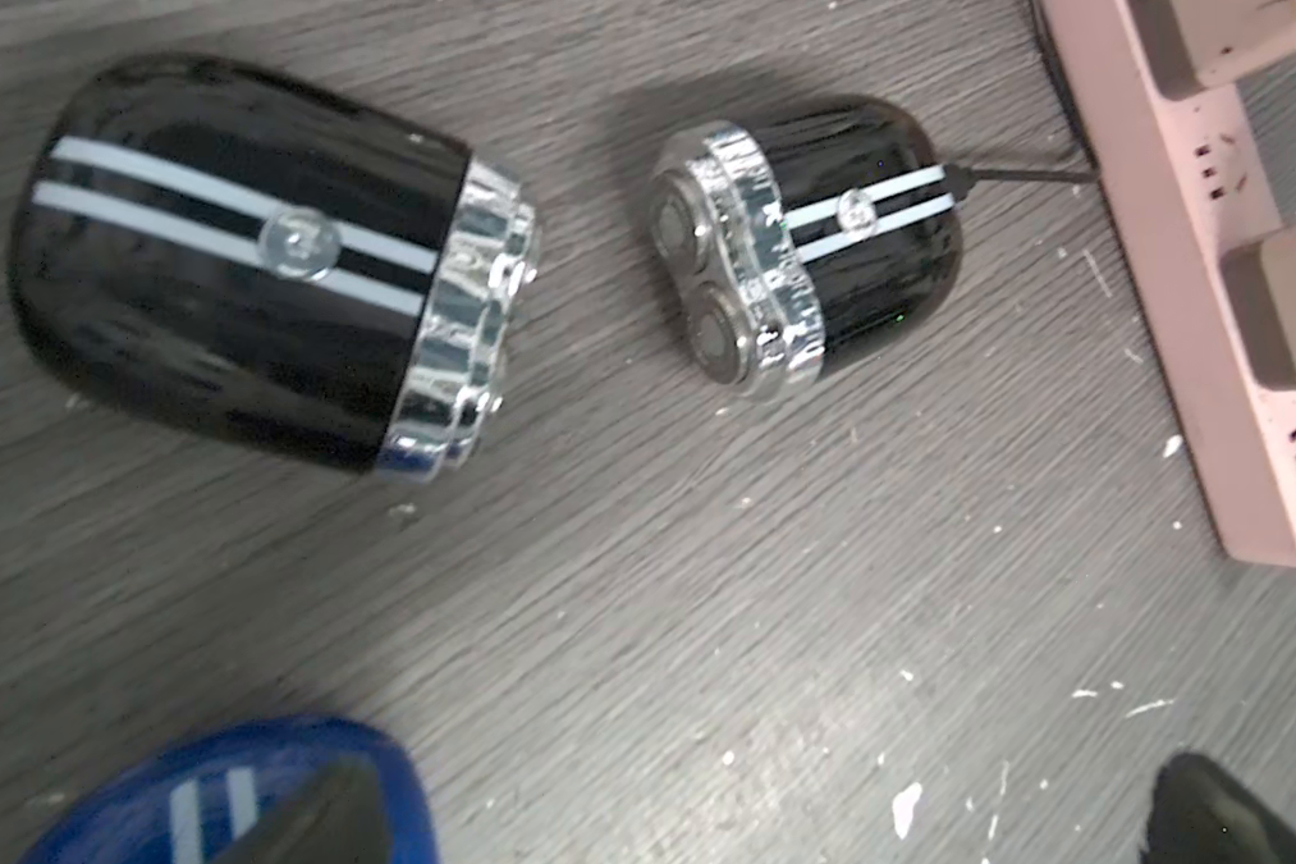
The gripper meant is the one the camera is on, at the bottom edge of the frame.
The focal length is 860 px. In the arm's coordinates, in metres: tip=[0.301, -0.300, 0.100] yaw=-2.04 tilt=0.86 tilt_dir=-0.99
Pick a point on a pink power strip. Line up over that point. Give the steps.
Pink power strip: pixel (1182, 177)
Where the gripper would land: (538, 702)
Error right in the picture ≈ 0.174 m
Error up in the picture ≈ 0.124 m
Picture right, in the arm's axes = (cos(yaw), sin(yaw)) = (cos(-2.04), sin(-2.04)) = (-0.452, -0.892)
Picture up, in the arm's axes = (-sin(yaw), cos(yaw)) = (0.892, -0.452)
Move = error right * picture right + error up * picture up = 0.174 * (-0.452, -0.892) + 0.124 * (0.892, -0.452) = (0.032, -0.211) m
Goal = tip + move = (0.301, -0.300) + (0.032, -0.211) = (0.333, -0.511) m
Distance to move = sqrt(0.032^2 + (-0.211)^2) = 0.213 m
Lined up already (within 0.02 m)? 0.213 >= 0.02, so no
